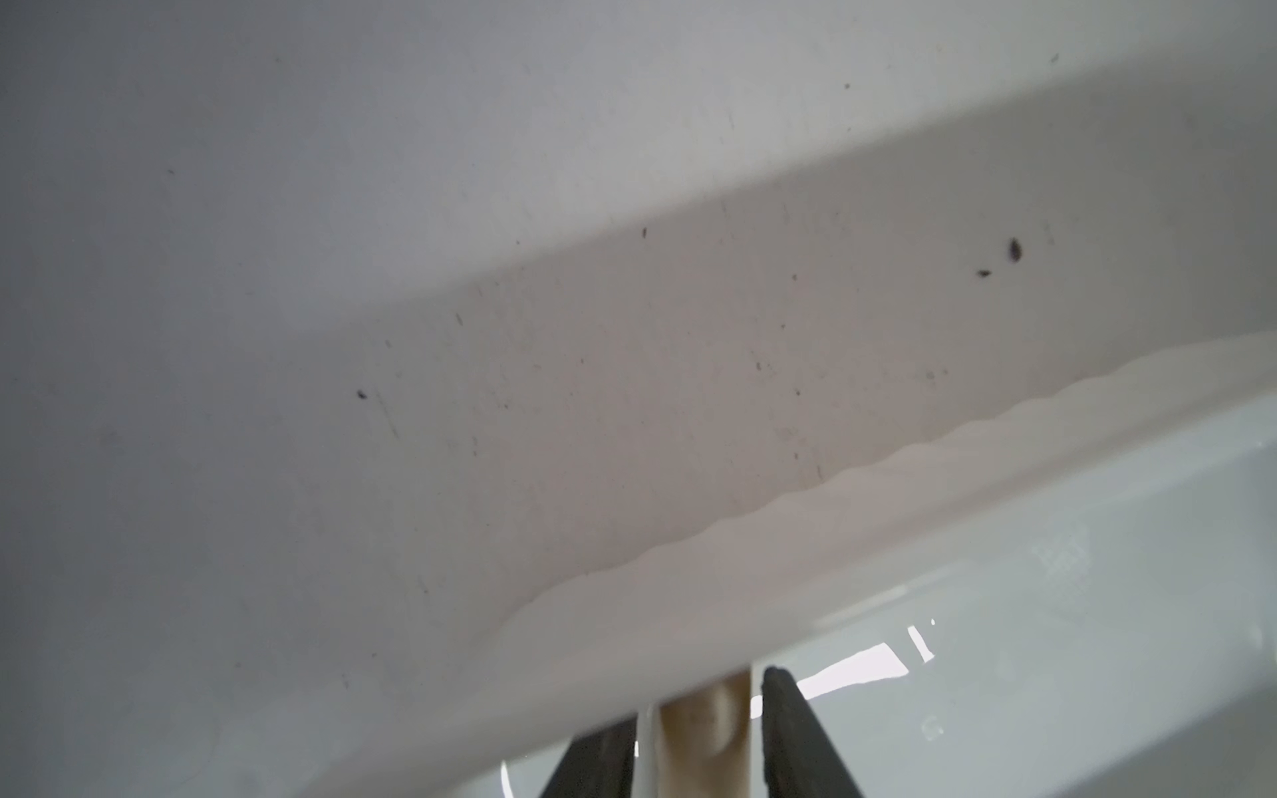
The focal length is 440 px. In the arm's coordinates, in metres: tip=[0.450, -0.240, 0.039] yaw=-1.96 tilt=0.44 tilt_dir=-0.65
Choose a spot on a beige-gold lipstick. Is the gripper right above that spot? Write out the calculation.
Beige-gold lipstick: at (704, 731)
Going straight down, the gripper lands at: (679, 682)
Error right in the image ≈ 0.004 m
Error up in the image ≈ -0.006 m
Image right, in the arm's axes = (cos(yaw), sin(yaw)) = (cos(-1.96), sin(-1.96)) = (-0.379, -0.925)
Image up, in the arm's axes = (-sin(yaw), cos(yaw)) = (0.925, -0.379)
Move = error right · image right + error up · image up = 0.004 · (-0.379, -0.925) + (-0.006) · (0.925, -0.379) = (-0.007, -0.001) m
New position = tip + move = (0.450, -0.240) + (-0.007, -0.001) = (0.443, -0.241) m
Length of the move = √((-0.007)² + (-0.001)²) = 0.007 m
Lined up (within 0.02 m)? 0.007 < 0.02, so yes
